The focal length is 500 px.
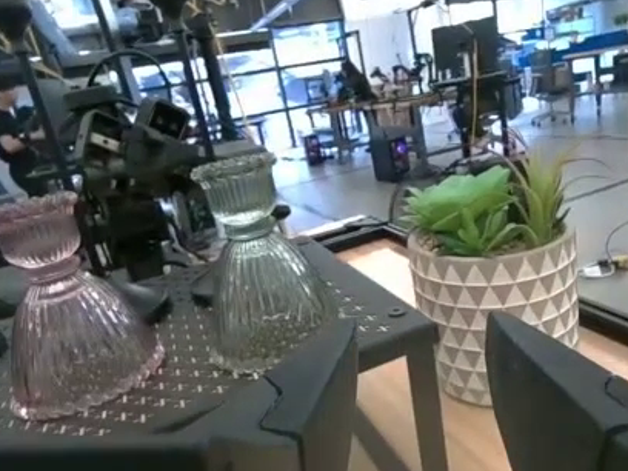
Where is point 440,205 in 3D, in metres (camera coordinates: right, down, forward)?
(0.100, -0.023, 0.383)

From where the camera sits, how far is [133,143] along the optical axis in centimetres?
55.2

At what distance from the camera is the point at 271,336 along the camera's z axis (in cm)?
23.4

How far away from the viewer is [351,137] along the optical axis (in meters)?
5.958

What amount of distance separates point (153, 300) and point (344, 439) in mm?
268

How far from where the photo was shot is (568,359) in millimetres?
76

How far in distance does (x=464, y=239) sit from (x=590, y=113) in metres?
6.873

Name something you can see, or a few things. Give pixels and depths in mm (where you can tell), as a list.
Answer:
- pinkish cup [53,300]: 243 mm
- clear cup [253,268]
- person [5,122]

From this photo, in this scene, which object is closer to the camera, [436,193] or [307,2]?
[436,193]

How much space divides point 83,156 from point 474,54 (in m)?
4.629

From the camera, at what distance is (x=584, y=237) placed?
2.810m

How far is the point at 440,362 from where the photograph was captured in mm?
382

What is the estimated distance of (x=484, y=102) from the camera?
15.550 feet

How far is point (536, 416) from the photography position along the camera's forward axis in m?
0.075

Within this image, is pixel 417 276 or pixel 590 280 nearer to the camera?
pixel 417 276

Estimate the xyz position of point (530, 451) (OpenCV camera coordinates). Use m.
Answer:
(0.036, 0.036, 0.077)

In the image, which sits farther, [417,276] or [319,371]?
[417,276]

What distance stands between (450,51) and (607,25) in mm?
1787
